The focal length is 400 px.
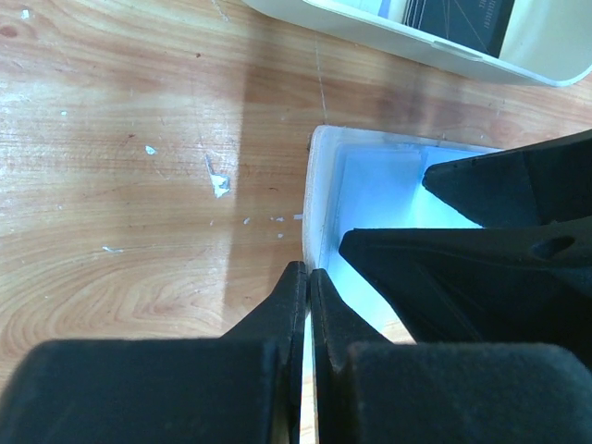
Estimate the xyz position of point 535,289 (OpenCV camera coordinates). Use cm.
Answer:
(6.2, 1.7, 9.9)

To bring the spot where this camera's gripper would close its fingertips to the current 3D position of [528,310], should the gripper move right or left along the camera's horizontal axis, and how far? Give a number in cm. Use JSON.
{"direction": "right", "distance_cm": 5.7}

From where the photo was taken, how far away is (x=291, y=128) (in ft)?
0.550

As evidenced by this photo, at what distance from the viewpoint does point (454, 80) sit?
7.78 inches

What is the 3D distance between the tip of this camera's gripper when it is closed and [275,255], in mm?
38

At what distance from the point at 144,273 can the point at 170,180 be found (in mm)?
38

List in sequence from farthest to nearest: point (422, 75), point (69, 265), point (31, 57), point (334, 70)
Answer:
point (422, 75) → point (334, 70) → point (69, 265) → point (31, 57)

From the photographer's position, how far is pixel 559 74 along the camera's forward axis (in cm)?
18.1

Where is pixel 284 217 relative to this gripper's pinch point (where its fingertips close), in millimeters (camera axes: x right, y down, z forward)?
(-11, -22, 30)

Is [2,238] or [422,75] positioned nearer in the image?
[2,238]

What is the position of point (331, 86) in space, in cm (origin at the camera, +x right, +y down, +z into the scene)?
(1.5, -5.7, 16.9)

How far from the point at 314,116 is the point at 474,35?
0.278ft

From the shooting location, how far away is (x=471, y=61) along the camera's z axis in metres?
0.149

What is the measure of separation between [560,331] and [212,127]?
0.131m

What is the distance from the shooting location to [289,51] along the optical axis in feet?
0.515

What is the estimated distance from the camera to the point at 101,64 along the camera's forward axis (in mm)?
132

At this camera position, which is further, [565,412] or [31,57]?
[31,57]

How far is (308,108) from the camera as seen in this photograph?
0.168m

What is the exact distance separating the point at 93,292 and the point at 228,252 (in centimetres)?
5.3

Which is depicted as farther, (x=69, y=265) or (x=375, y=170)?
(x=375, y=170)

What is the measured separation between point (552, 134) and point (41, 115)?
0.271m

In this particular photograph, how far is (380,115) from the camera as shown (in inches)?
7.26

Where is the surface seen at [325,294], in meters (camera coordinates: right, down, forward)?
(0.008, 0.020, 0.111)

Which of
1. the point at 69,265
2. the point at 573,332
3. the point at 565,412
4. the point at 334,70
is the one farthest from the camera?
the point at 334,70

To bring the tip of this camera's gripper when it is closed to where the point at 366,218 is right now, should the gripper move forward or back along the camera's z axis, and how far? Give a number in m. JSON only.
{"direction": "forward", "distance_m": 0.025}

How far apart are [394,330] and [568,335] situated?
13.5 cm

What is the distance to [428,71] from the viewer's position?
18.9 cm
